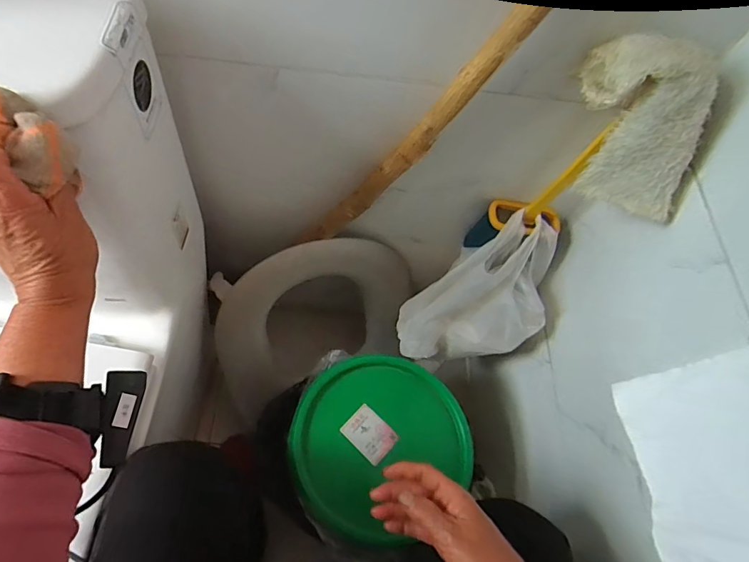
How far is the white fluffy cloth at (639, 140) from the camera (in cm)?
42.2
